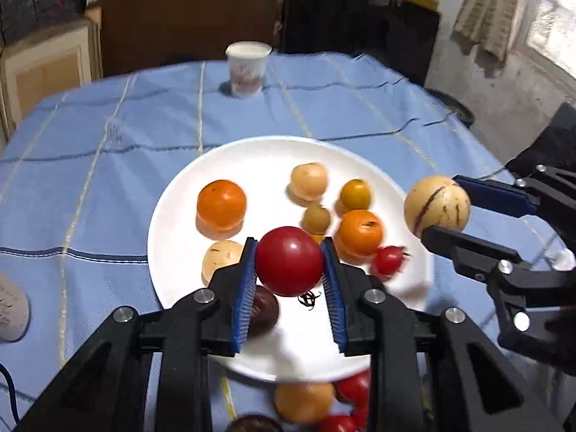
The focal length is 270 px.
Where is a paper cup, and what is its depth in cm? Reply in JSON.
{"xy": [247, 58], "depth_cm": 39.1}
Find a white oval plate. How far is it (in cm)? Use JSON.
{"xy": [300, 350], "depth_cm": 17.6}
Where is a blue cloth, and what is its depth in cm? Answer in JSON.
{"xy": [84, 170], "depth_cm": 28.2}
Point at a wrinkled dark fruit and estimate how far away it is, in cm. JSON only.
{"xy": [266, 308], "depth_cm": 17.8}
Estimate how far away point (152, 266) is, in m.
0.180
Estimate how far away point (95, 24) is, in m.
0.782
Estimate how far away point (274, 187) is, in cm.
29.4
